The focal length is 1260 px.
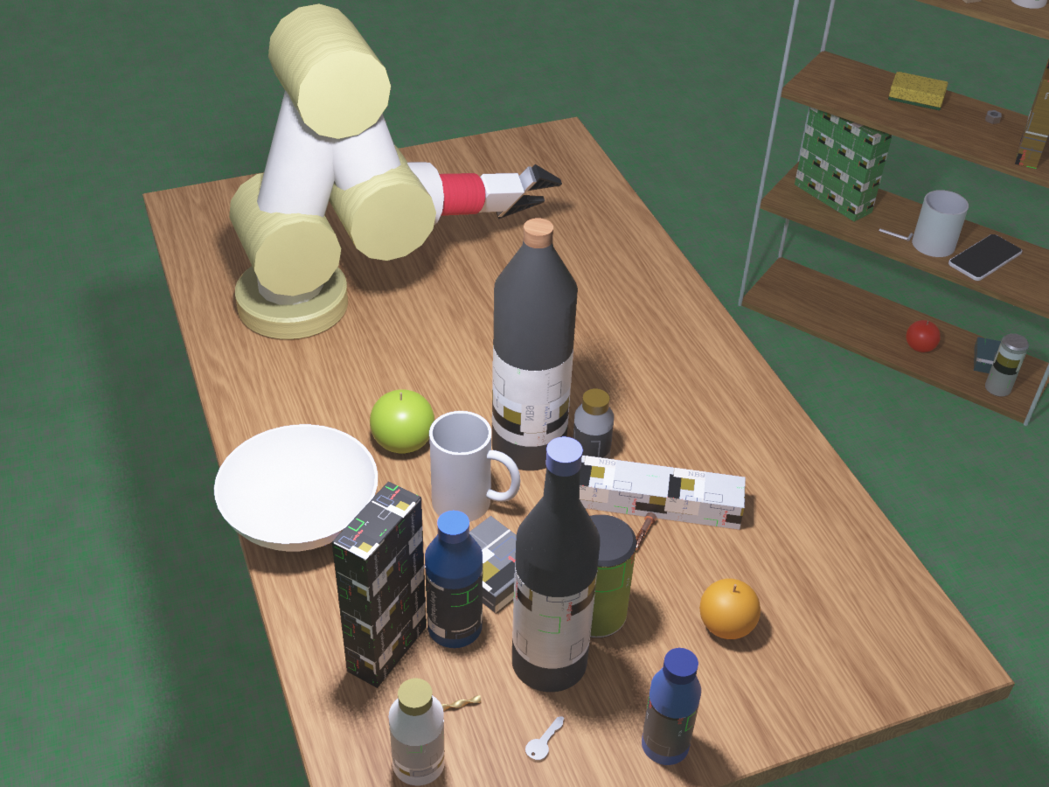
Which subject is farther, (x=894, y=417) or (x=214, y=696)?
(x=894, y=417)

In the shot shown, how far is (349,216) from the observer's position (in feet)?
4.934

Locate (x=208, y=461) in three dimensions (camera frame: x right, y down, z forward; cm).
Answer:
(-61.2, 13.1, 244.3)

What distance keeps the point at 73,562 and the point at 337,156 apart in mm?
1127

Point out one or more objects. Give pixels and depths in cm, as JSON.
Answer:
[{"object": "key", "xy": [541, 743], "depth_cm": 119.0}]

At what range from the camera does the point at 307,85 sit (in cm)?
139.1

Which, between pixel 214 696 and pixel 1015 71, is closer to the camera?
pixel 214 696

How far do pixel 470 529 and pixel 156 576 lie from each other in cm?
105.2

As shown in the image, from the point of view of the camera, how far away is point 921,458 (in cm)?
250.5

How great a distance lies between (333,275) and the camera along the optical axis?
1.650m

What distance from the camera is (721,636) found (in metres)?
1.268

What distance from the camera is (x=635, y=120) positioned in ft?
11.184

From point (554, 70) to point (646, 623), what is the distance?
2.569 meters

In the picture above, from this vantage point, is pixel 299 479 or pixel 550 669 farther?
pixel 299 479

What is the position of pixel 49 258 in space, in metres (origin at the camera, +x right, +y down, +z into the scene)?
(-1.089, -0.310, 2.893)

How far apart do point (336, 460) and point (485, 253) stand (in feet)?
1.493

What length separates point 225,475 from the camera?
137.3 centimetres

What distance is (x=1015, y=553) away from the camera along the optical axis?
2333 millimetres
